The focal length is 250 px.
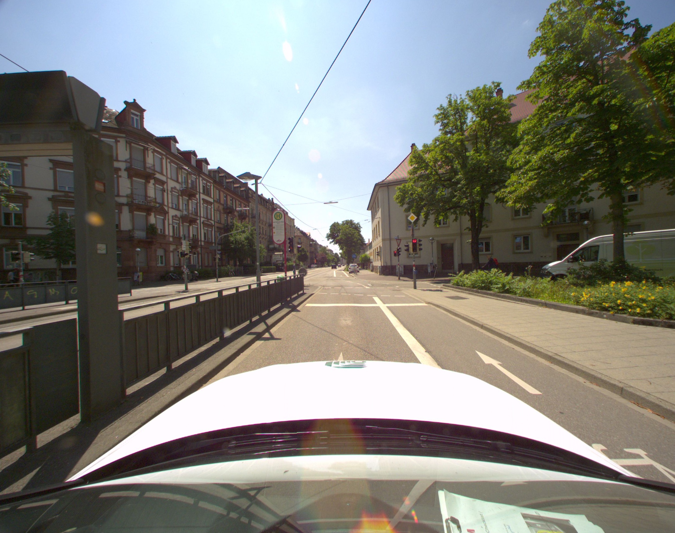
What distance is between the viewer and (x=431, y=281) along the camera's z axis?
68.7 ft

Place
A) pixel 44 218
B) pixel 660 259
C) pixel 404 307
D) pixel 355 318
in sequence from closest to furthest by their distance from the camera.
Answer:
pixel 355 318
pixel 404 307
pixel 660 259
pixel 44 218

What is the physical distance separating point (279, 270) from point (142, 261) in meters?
35.2

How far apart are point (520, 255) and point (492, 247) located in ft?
7.51

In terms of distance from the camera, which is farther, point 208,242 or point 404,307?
point 208,242

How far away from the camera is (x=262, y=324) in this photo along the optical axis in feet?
20.0

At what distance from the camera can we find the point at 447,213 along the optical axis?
22361 mm

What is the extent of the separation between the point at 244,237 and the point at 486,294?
38.8 metres

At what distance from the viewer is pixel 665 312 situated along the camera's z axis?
15.8 feet

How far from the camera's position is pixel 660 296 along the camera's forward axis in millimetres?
5083

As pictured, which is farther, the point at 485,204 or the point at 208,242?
the point at 208,242

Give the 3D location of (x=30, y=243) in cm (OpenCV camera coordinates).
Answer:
(-2540, -168, 2056)

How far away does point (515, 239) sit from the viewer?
22783 millimetres

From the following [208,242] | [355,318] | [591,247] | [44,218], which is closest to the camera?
[355,318]

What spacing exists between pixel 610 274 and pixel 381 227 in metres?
22.2

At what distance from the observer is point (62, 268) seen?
2430 cm

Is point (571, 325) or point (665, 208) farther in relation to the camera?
point (665, 208)

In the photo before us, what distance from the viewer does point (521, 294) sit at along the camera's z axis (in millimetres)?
8860

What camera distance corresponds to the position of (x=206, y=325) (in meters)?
4.41

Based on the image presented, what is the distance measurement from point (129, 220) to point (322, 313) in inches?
1151

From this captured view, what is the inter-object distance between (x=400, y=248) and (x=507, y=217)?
10.1 m

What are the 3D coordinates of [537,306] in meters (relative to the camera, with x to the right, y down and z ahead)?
(5.72, 1.20, 7.41)

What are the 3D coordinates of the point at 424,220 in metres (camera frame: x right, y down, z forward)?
(8.76, -4.68, 27.07)
